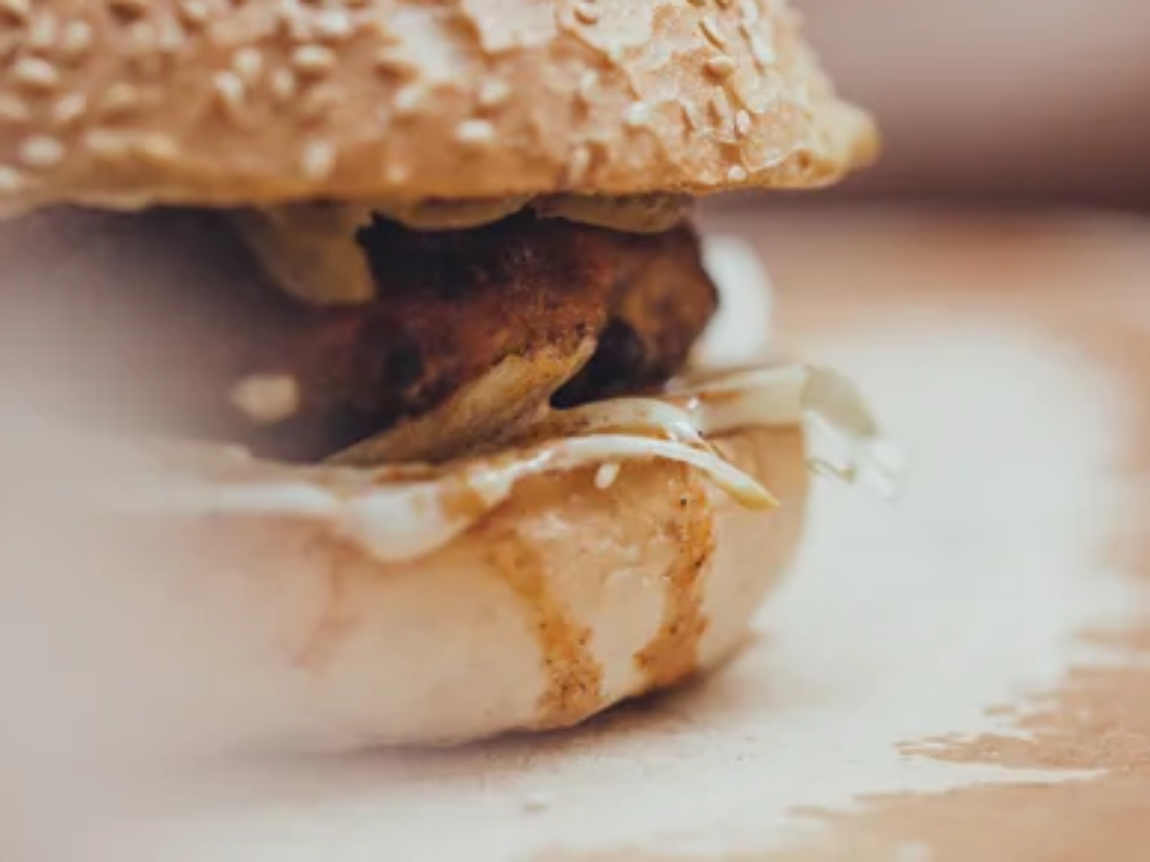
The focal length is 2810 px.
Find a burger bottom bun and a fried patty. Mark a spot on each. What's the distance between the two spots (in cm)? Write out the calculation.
Burger bottom bun: pixel (482, 607), depth ≈ 24.3 cm
Fried patty: pixel (381, 340), depth ≈ 25.0 cm
Gap across the image ≈ 2.5 cm
Depth gap = 25.0 - 24.3 = 0.7 cm
Total distance = sqrt(gap across the image^2 + depth gap^2) = sqrt(2.5^2 + 0.7^2) = 2.6 cm
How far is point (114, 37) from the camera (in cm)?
23.2
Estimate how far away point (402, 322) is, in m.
0.250
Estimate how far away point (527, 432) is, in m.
0.252
